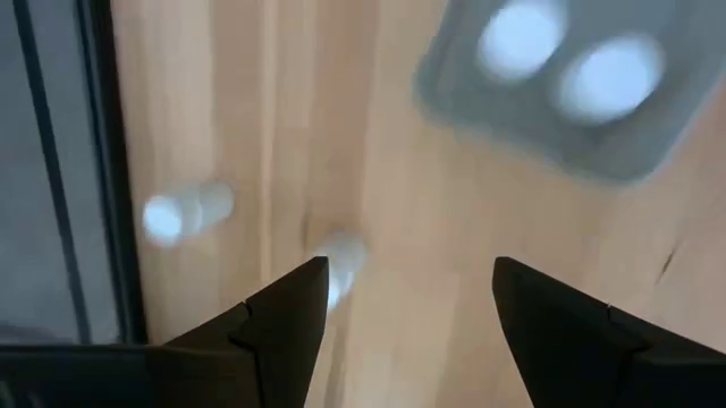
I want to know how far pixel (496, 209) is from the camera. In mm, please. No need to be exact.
291mm
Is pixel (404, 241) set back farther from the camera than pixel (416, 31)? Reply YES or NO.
YES
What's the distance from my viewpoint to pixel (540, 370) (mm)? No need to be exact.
79mm
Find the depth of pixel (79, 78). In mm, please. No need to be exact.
341mm
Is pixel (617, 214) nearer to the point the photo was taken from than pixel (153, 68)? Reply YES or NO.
YES
